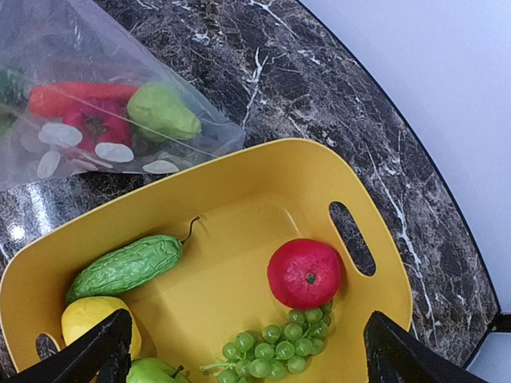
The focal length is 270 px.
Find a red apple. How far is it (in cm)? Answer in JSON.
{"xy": [304, 274], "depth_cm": 23.5}
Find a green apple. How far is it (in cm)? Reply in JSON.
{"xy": [152, 372], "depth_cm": 19.2}
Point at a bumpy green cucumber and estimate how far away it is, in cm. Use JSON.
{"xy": [124, 266], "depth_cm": 22.9}
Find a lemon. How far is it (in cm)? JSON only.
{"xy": [89, 317], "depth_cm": 18.4}
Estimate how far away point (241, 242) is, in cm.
29.8
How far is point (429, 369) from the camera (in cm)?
5.2
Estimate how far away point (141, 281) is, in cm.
23.6
